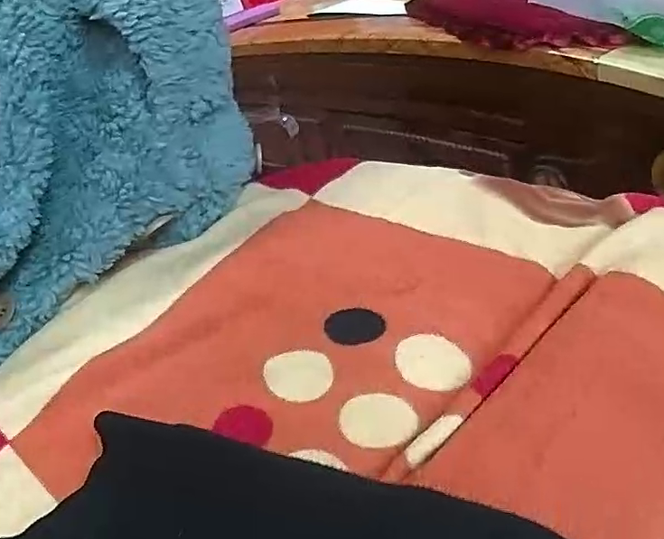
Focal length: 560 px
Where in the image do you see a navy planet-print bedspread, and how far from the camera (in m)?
not visible
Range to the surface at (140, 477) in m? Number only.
0.199
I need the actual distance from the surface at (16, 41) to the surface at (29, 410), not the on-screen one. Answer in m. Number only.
0.246
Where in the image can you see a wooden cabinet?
(484, 97)
